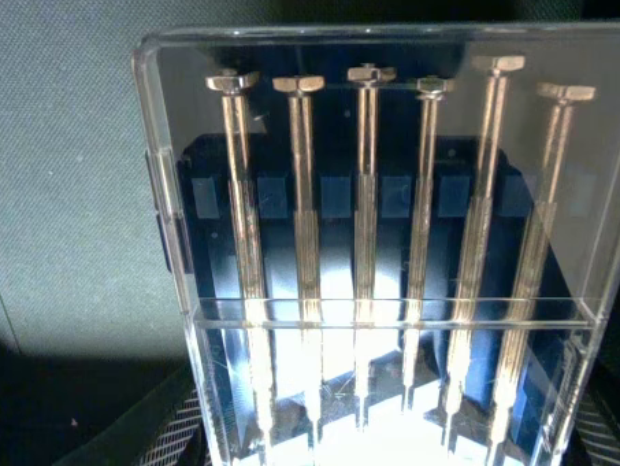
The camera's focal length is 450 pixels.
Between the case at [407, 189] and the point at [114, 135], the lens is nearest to the case at [407, 189].
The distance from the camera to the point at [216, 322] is 7.6 cm.
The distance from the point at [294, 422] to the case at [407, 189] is 4.8 cm.
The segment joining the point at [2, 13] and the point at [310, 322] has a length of 11.4 cm.
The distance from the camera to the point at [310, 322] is 7.6 cm.
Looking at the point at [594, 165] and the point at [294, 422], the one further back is the point at [294, 422].
